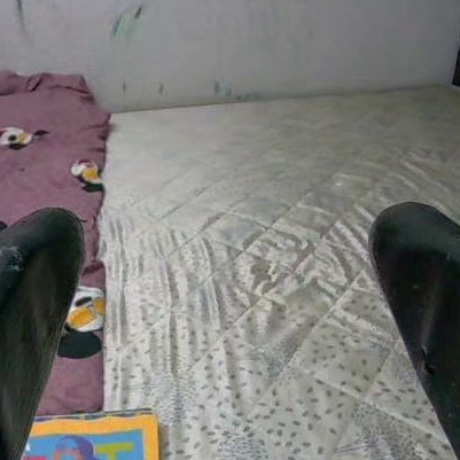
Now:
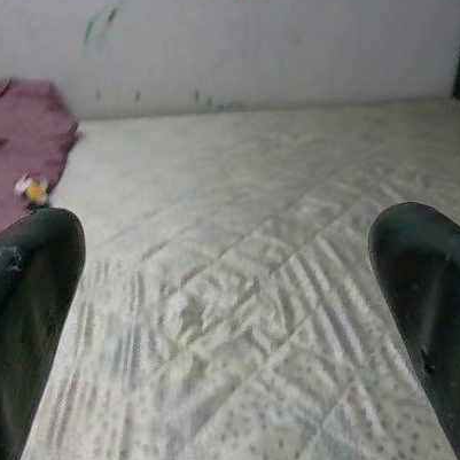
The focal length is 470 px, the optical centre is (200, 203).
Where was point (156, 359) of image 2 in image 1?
[240, 306]
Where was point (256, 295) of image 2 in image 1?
[312, 253]
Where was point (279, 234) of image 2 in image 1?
[321, 204]
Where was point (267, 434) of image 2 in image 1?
[351, 355]
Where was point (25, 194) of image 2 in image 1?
[81, 177]
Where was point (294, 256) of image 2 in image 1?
[339, 221]
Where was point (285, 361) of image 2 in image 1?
[352, 302]
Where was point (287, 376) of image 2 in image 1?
[356, 313]
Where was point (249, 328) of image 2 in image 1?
[314, 279]
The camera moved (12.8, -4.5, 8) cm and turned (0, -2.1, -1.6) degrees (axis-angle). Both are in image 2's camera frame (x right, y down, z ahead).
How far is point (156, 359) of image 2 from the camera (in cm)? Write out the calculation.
Match in image 1: (240, 306)
Lens distortion: small
With the camera's turn undone = (240, 306) rotated by (0, 2.1, 1.6) degrees = (255, 308)
Parallax in x = 255 - 156 = 99 px
Pixels from centre = 255 - 200 = 55 px
Depth = (focal length * move right - pixels from centre * move ahead) / parallax = (470 * 12.8 - 55 * 8) / 99 = (6016 - 440) / 99 = 5576 / 99 = 56.3 cm
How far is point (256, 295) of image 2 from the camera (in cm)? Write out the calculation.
Match in image 1: (312, 253)
Lens distortion: small
With the camera's turn undone = (312, 253) rotated by (0, 2.1, 1.6) degrees = (329, 257)
Parallax in x = 329 - 256 = 73 px
Pixels from centre = 329 - 200 = 129 px
Depth = (focal length * move right - pixels from centre * move ahead) / parallax = (470 * 12.8 - 129 * 8) / 73 = (6016 - 1032) / 73 = 4984 / 73 = 68.3 cm
